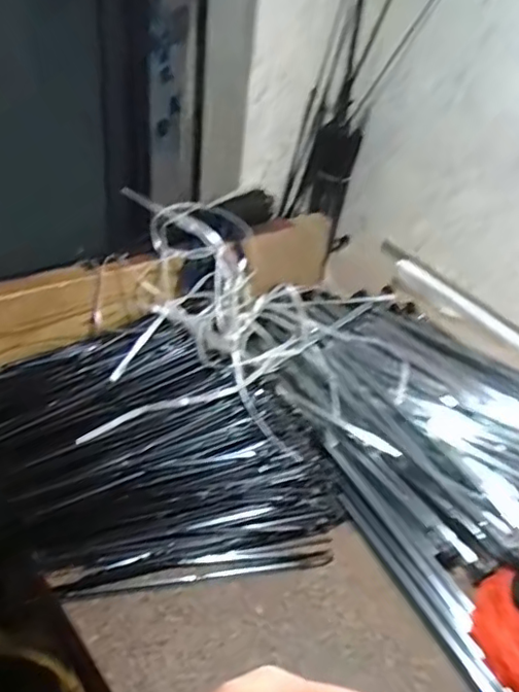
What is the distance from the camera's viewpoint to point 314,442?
0.653 m

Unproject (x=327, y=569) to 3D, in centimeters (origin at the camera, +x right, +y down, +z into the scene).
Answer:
(6.4, 21.2, 55.4)

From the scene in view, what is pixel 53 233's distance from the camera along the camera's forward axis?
53.90 inches

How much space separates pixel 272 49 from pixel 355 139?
7.23 inches

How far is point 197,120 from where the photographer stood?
79.8 centimetres

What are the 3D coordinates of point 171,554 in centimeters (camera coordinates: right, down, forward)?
(-8.4, 19.8, 54.5)

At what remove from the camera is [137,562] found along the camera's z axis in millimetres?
535

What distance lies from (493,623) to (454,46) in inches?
26.06

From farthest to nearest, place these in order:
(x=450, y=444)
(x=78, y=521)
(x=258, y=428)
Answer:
(x=450, y=444)
(x=258, y=428)
(x=78, y=521)

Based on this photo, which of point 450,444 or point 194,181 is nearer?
point 450,444

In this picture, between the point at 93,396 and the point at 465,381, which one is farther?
the point at 465,381

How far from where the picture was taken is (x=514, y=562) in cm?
53.2

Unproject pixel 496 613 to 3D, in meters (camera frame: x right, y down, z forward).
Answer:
(0.195, 0.222, 0.492)

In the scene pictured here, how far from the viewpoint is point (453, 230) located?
862 millimetres

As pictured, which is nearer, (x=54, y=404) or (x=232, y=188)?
(x=54, y=404)

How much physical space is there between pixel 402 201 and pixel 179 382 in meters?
0.466

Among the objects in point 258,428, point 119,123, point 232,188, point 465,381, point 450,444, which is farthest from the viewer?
point 119,123

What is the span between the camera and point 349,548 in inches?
22.68

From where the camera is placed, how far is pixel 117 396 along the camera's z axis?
633 mm

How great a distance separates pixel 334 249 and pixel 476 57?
1.084 ft

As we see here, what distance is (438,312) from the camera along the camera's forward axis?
0.892 metres

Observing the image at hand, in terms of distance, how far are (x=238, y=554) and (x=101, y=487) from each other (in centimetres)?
14.6

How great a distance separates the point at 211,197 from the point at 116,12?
357 millimetres
